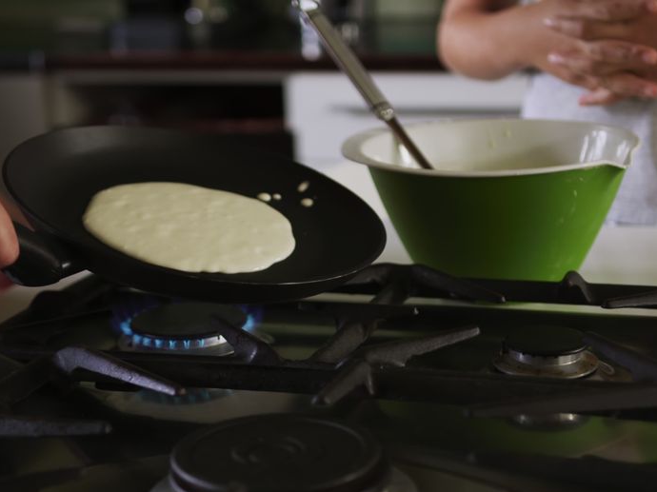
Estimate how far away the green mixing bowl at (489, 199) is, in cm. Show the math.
Opposite edges: (340, 149), (631, 162)
Real span: about 20.7 cm
Span in the image = sqrt((631 - 340)^2 + (162 - 149)^2) = 291 px
Focal length: about 1030 px
Distance = focal length * real span / span in the image = 1030 * 20.7 / 291 = 73.3 cm
